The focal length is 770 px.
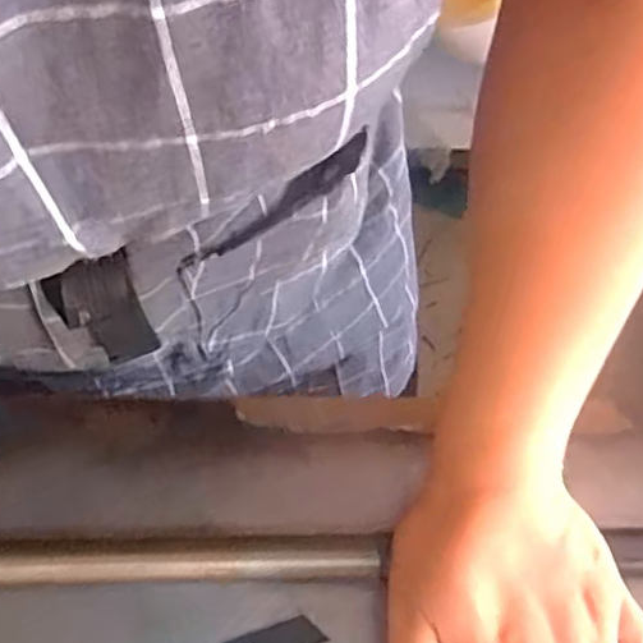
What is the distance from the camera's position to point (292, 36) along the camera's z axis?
0.547ft

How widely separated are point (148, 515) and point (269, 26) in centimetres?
25.8

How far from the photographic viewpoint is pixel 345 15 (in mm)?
168

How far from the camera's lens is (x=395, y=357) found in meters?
0.638

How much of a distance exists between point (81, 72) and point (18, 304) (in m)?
0.182

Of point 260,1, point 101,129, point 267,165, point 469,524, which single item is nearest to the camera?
point 260,1

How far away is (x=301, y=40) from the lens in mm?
168

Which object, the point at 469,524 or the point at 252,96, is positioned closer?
the point at 252,96

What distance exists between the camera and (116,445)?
37.5 centimetres

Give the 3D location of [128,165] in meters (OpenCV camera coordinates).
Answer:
(-0.046, -0.037, 0.189)

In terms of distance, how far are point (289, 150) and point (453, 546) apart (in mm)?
175

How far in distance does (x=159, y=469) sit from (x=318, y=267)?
161 mm

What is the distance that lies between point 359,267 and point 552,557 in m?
0.256

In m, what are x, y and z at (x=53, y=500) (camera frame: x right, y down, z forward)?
(-0.127, 0.085, 0.358)

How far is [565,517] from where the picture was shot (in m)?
0.325

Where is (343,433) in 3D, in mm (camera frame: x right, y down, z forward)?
(11, 58, 387)

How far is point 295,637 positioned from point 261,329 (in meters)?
0.184

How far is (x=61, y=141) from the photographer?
7.11 inches

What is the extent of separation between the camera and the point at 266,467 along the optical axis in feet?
1.233

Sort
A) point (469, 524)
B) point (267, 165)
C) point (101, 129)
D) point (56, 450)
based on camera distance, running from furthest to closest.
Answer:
point (56, 450) > point (469, 524) > point (267, 165) > point (101, 129)

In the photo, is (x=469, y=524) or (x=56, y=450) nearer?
(x=469, y=524)

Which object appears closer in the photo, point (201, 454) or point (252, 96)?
point (252, 96)

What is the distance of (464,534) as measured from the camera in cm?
29.5
